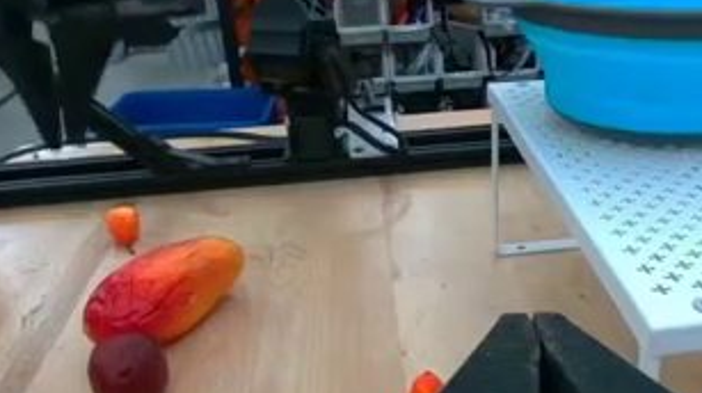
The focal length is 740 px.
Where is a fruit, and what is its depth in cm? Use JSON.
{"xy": [161, 293], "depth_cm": 47.9}
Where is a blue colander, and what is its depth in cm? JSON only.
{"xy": [673, 39], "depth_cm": 36.2}
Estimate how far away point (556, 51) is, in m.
0.405
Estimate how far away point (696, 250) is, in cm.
31.1
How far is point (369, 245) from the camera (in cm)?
62.1
